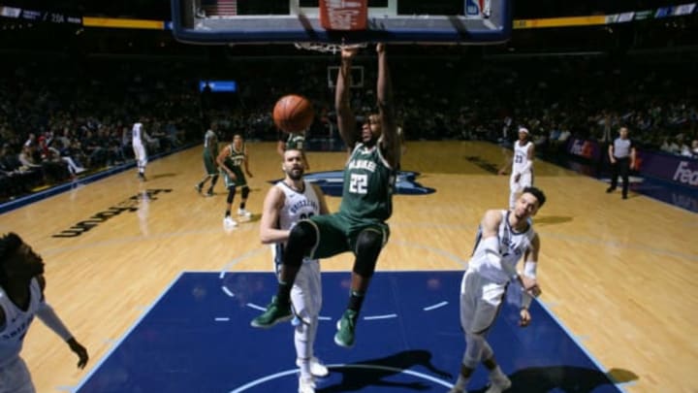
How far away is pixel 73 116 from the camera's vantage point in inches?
1003

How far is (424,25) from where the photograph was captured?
5.52m

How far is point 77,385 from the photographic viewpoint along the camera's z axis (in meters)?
5.04

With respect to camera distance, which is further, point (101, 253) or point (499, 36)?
point (101, 253)

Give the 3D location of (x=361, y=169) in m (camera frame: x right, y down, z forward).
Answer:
(0.09, -0.19, 4.07)

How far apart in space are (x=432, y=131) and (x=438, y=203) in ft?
56.1

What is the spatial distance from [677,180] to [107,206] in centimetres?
1389

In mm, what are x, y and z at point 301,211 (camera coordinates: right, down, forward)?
(-392, 119, 4695)

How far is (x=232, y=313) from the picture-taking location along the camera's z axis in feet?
21.6

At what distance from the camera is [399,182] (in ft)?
50.9

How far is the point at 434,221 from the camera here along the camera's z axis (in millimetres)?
11180

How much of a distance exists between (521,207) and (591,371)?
79.5 inches

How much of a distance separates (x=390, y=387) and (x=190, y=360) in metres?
1.93

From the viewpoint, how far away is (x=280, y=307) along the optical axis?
13.8 ft

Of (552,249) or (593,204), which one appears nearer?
(552,249)

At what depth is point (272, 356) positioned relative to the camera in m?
5.55

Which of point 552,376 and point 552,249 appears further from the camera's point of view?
point 552,249

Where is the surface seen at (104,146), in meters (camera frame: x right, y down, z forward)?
(-7.77, -1.60, 18.23)

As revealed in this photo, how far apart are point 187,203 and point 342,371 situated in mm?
8581

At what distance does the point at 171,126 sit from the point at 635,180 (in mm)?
18550

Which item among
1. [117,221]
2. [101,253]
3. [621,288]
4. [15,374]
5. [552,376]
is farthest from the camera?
[117,221]

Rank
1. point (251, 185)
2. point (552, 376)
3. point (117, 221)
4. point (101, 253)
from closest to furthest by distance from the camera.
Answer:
point (552, 376) < point (101, 253) < point (117, 221) < point (251, 185)

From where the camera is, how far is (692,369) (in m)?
5.39
